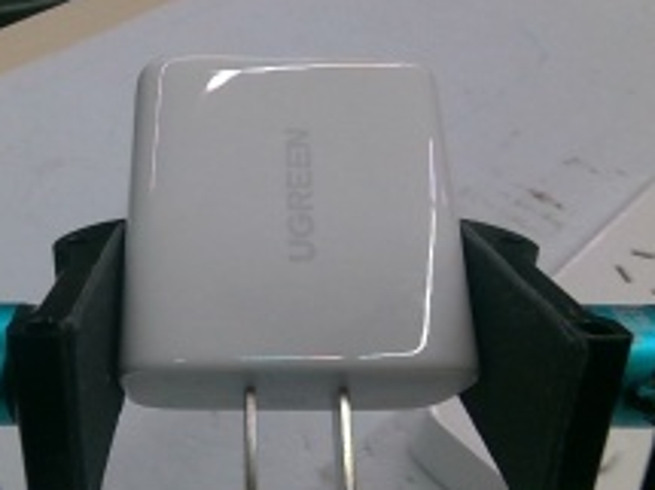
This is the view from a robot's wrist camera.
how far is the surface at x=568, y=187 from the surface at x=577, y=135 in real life About 4.2 cm.
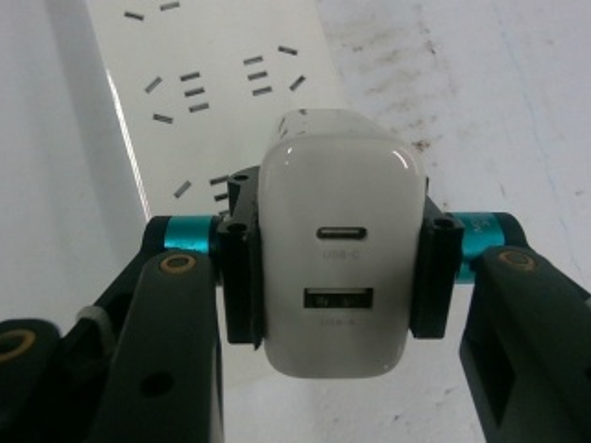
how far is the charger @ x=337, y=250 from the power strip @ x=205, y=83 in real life About 10.5 cm.
